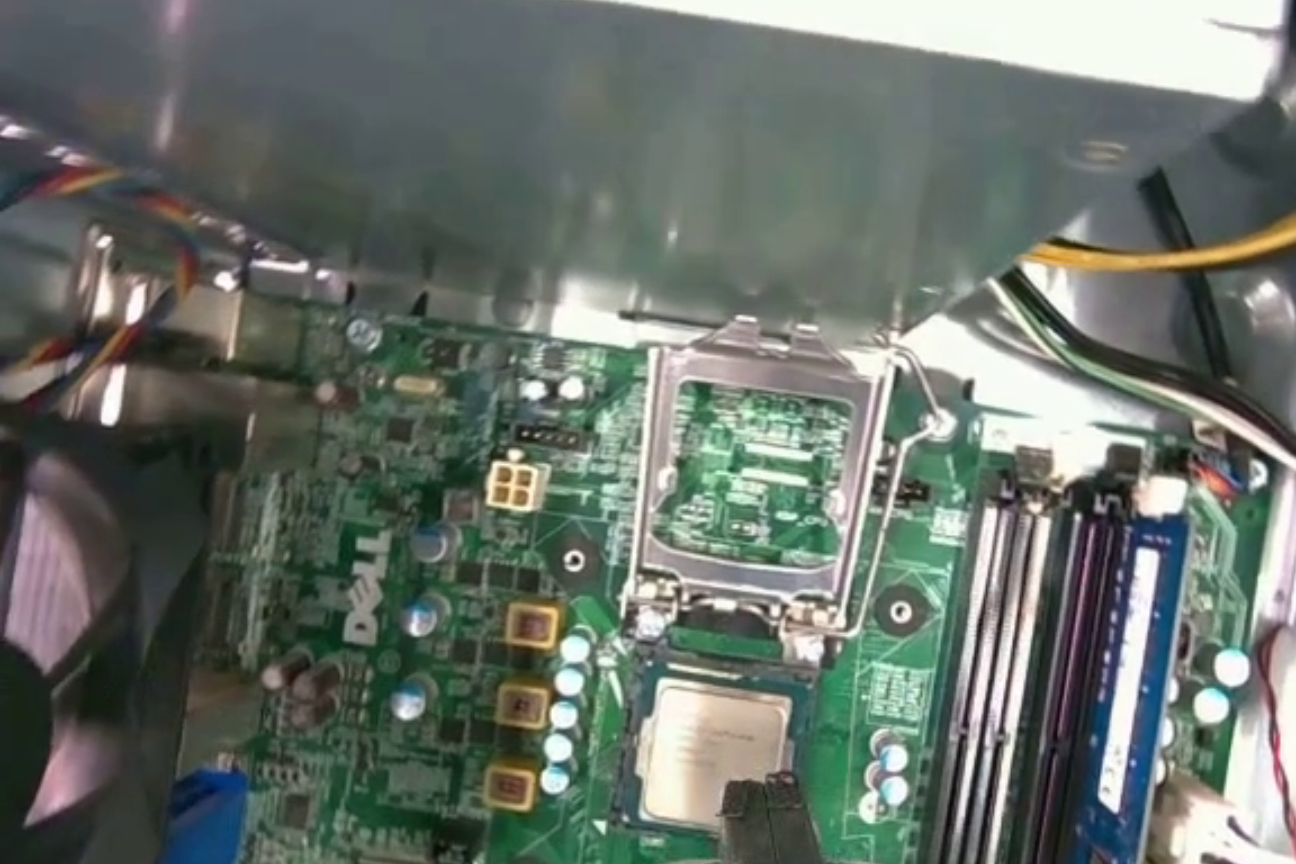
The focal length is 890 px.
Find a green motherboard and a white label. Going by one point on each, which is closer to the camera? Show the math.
Green motherboard: pixel (480, 736), depth ~ 20.4 cm
White label: pixel (1146, 559), depth ~ 18.1 cm
Compare the depths: 18.1 < 20.4
Answer: white label
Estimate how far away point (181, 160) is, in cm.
12.7
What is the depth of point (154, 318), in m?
0.157
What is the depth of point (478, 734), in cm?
20.4
